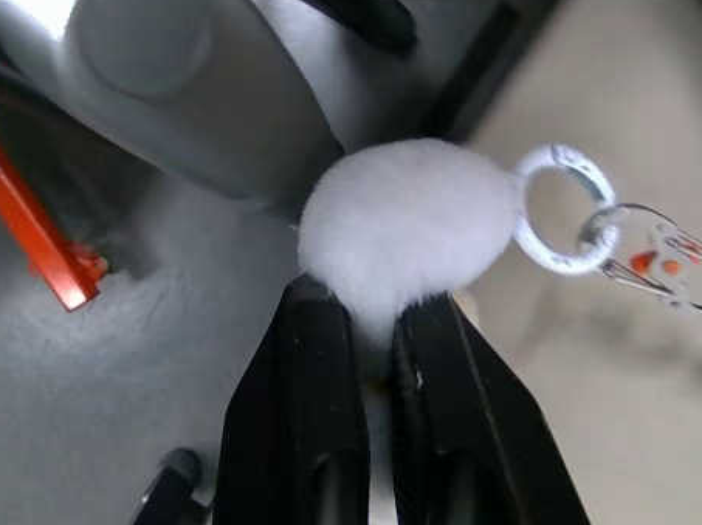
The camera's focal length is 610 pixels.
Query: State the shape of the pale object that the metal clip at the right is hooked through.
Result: a ring
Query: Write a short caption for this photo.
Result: Black gripper holding a fluffy white object
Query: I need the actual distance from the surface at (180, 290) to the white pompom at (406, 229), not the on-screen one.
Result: about 79.4 centimetres
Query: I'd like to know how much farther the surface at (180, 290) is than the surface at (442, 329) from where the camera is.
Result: about 75.9 centimetres
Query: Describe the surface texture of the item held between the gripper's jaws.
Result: soft and fuzzy
